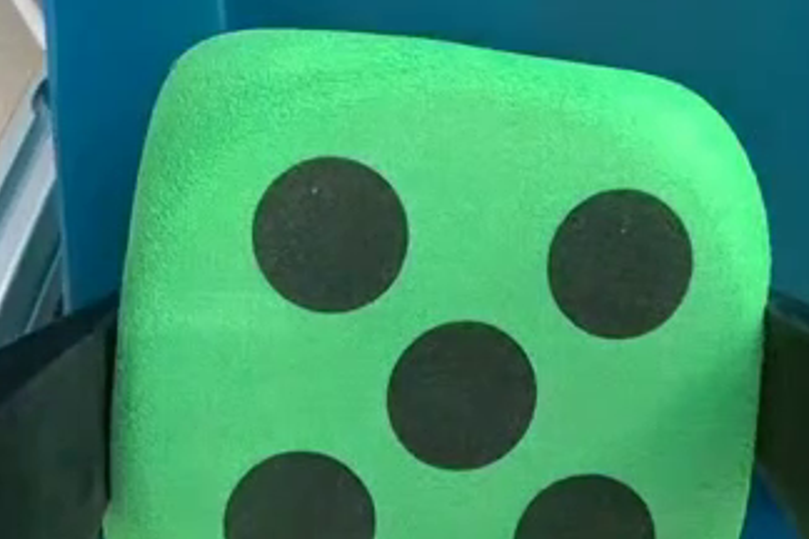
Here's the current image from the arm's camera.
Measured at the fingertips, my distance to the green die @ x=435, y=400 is 0.02 m.
